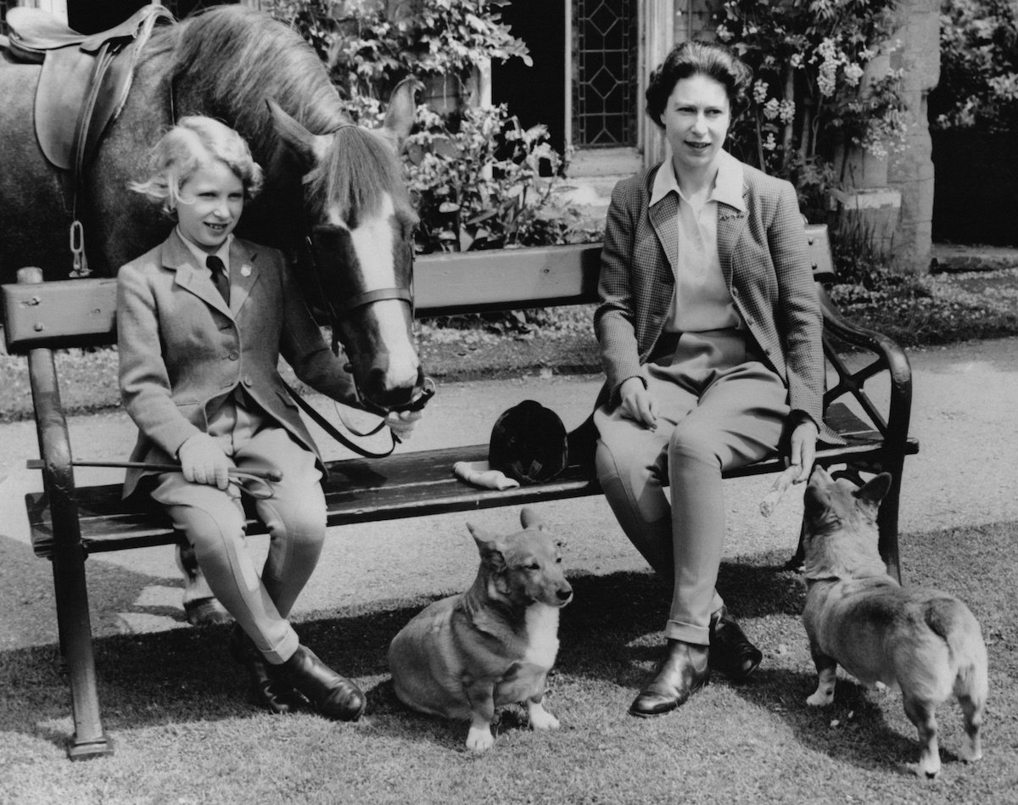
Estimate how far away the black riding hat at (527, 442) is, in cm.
400.4
